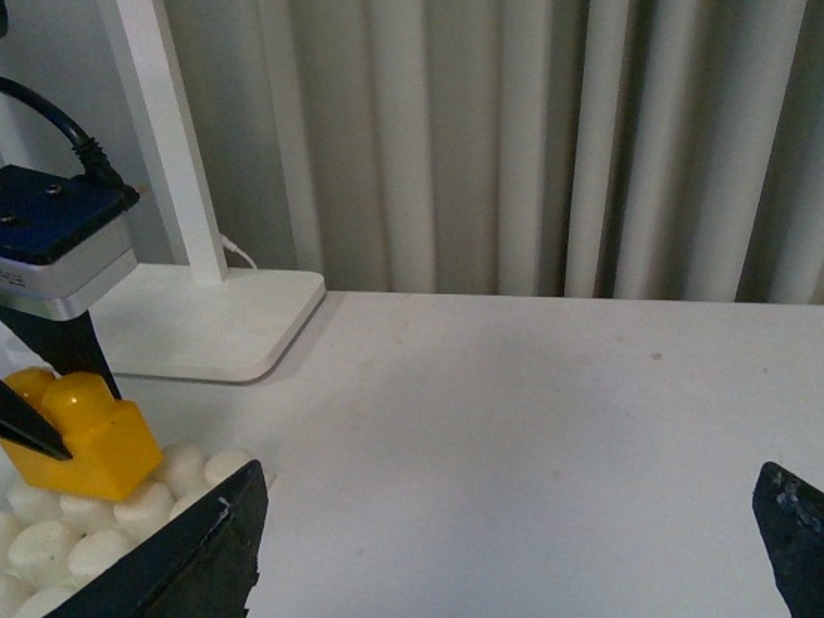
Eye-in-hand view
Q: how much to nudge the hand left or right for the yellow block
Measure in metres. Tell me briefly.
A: Estimate: 0.155 m to the left.
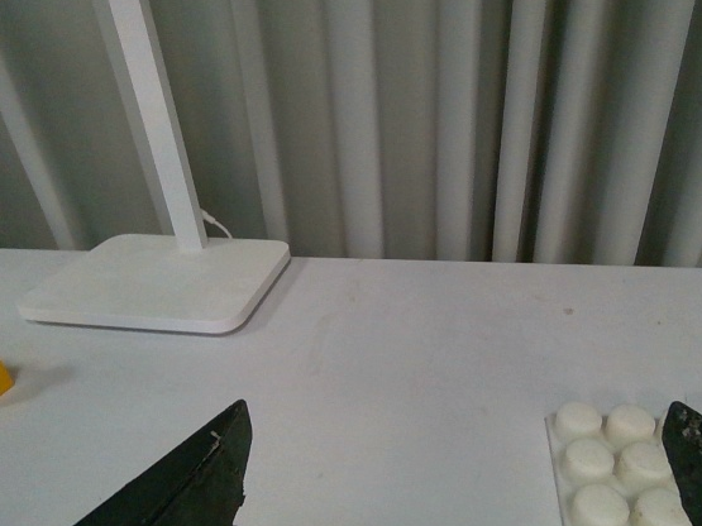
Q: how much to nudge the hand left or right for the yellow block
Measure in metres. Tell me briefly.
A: Estimate: 0.297 m to the left.
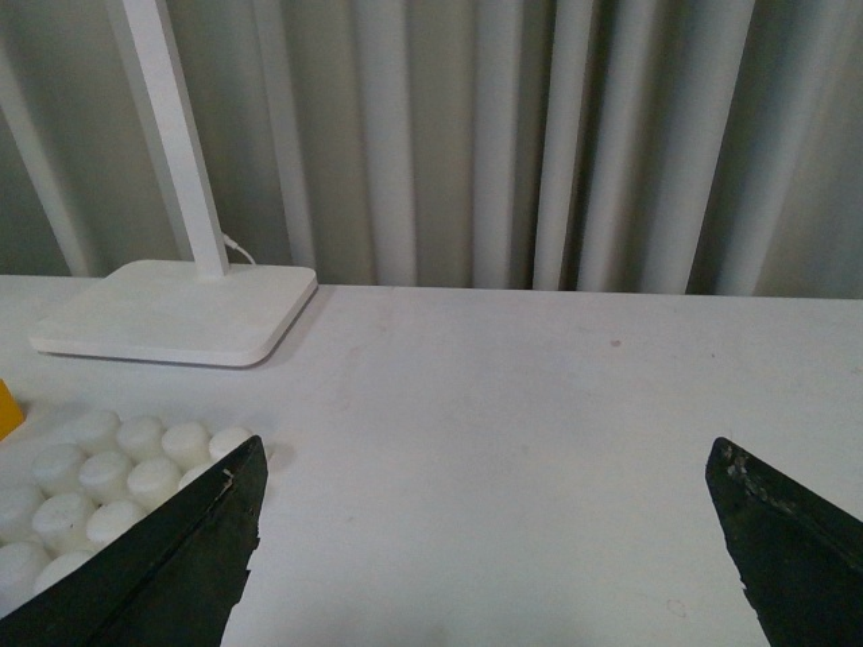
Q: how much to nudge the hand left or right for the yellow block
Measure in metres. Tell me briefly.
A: Estimate: 0.294 m to the left.
